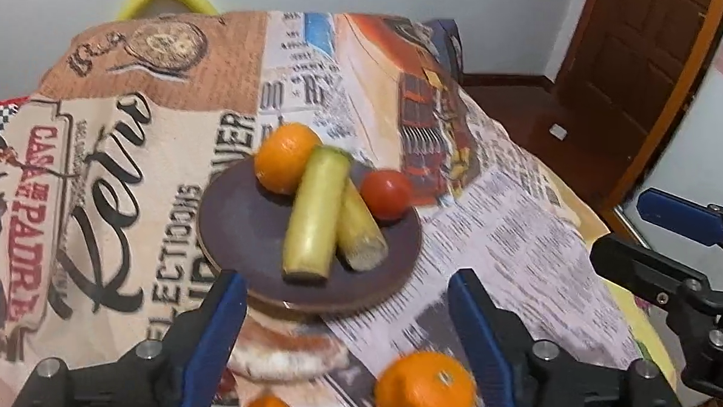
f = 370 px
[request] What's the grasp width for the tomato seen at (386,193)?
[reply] 4.5 cm or so.
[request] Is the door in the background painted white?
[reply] No, the door is brown.
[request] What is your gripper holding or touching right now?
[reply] The gripper isn't holding anything; its jaws are open.
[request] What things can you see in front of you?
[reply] A dark plate, orange fruits, a red tomato-like item, two pale yellow-green cylindrical pieces, a pale curved item, a printed cloth, a door
